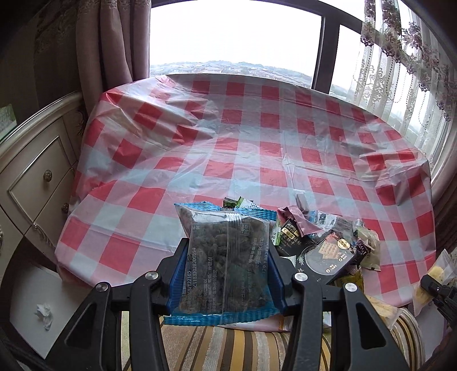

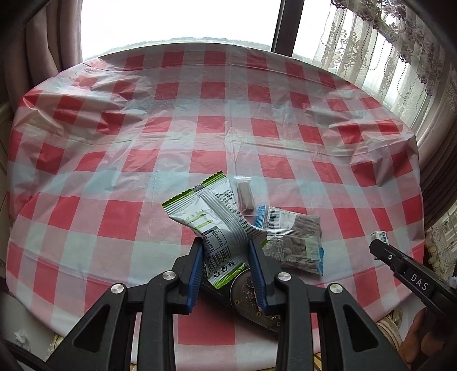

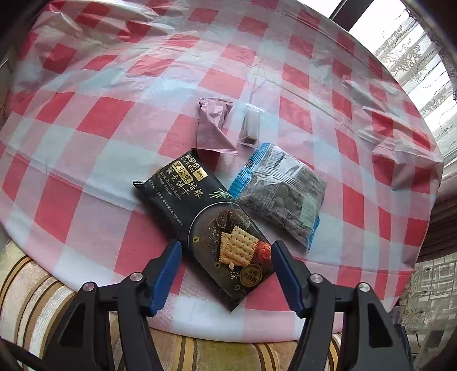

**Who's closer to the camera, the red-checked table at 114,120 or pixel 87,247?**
pixel 87,247

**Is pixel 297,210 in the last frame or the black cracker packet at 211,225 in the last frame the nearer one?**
black cracker packet at 211,225 in the last frame

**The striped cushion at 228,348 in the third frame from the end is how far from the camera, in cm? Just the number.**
11.8

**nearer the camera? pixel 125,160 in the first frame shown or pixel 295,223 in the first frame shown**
pixel 295,223 in the first frame shown

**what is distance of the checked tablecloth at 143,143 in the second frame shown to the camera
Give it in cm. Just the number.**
28.8

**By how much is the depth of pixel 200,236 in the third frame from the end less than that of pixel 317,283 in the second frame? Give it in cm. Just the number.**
6.9

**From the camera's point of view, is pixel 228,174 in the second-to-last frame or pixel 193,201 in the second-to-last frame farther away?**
pixel 228,174 in the second-to-last frame

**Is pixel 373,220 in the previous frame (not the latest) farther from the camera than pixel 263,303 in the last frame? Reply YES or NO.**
YES.

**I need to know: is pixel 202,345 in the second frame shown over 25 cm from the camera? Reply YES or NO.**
NO.

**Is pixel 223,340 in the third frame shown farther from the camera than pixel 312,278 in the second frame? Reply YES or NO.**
NO.

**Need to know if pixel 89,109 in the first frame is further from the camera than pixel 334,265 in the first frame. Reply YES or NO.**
YES.

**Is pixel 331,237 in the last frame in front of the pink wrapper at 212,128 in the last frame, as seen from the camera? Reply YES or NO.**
NO.

